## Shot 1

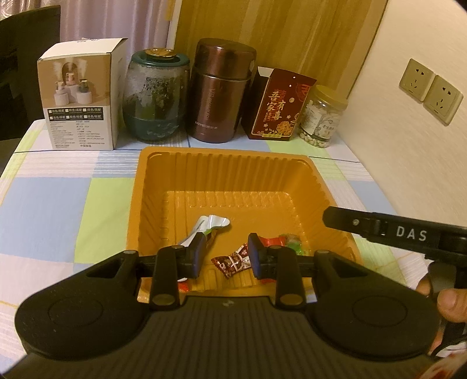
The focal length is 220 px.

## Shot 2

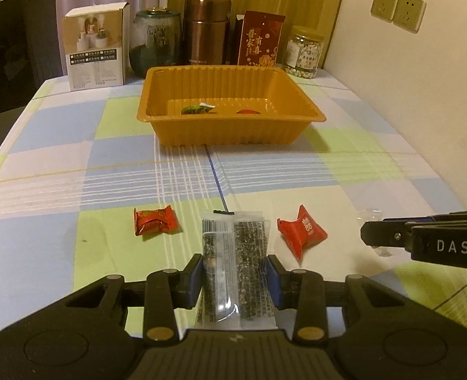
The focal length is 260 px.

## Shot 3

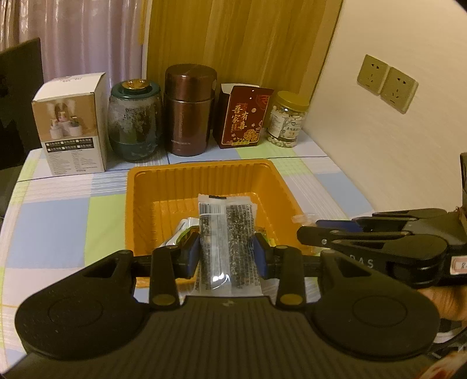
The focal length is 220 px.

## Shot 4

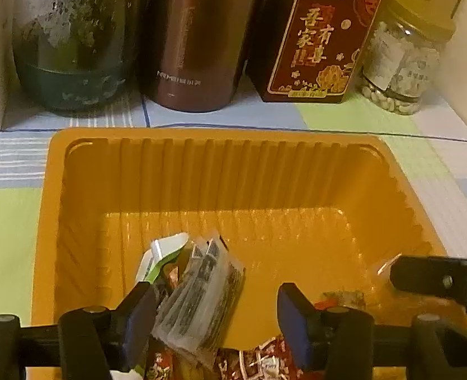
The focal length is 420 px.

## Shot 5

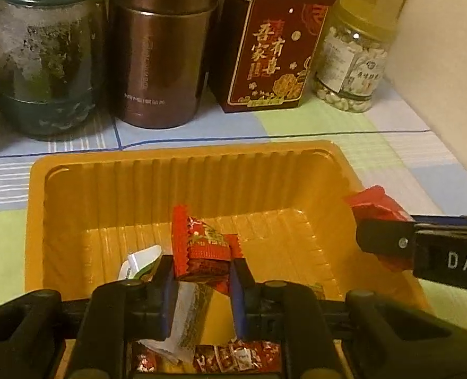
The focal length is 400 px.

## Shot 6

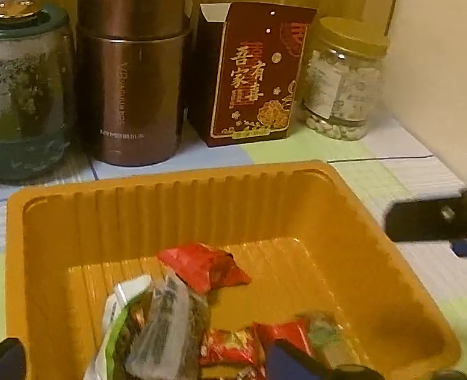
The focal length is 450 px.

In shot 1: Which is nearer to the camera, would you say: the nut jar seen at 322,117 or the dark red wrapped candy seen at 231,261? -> It's the dark red wrapped candy.
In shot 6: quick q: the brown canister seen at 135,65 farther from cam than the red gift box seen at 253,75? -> no
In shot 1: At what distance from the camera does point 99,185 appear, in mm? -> Somewhere near 299 millimeters.
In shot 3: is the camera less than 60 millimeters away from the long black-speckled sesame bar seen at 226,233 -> no
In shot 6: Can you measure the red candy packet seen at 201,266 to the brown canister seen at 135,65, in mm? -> Around 202 millimeters.
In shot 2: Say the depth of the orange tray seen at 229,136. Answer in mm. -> Estimated at 375 millimeters.
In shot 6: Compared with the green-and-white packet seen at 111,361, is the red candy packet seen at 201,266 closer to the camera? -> no
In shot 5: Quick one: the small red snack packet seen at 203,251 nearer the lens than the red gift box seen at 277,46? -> yes
